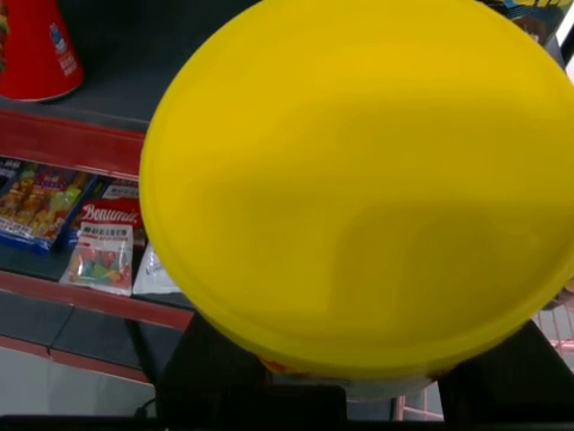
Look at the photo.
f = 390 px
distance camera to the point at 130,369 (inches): 39.4
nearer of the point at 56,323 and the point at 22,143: point at 22,143
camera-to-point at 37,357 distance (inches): 43.1
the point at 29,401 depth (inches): 41.3
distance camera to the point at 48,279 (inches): 27.4
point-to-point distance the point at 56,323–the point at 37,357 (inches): 4.8
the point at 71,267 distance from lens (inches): 27.3
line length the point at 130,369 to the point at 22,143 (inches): 32.3
